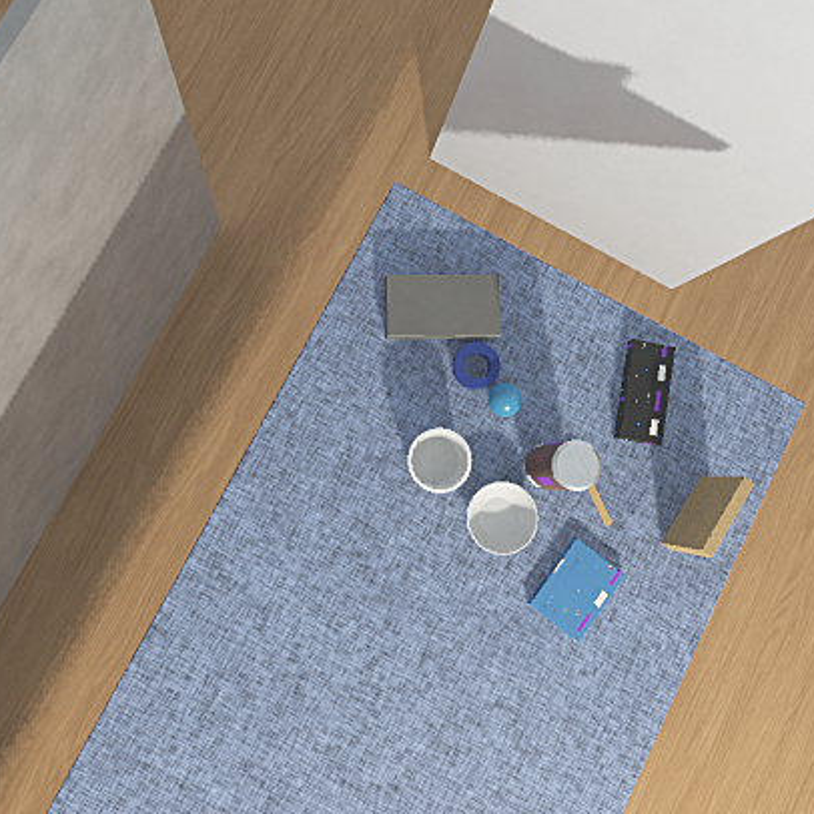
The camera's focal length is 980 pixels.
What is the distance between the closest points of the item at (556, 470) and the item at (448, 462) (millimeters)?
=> 72 millimetres
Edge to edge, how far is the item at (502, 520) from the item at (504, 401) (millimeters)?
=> 75 millimetres
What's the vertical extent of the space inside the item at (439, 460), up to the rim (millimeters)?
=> 44 millimetres
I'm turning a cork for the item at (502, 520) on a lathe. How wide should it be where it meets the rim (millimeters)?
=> 78 millimetres
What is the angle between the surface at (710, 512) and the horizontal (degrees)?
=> 89°
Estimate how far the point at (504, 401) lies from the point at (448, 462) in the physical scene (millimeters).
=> 96 millimetres
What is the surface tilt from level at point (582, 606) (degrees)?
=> 0°
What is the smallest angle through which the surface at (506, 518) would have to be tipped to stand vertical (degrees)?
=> 89°
